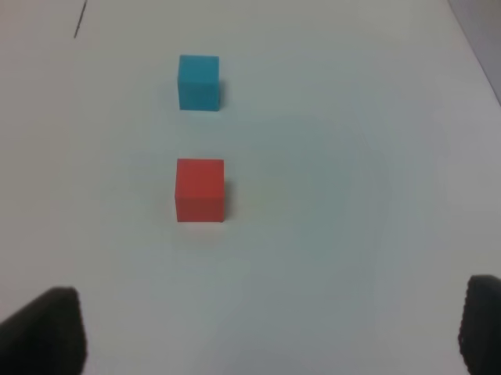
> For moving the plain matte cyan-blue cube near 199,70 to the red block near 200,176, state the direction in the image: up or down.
down
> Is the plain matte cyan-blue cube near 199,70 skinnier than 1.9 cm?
no
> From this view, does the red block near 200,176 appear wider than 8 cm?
no
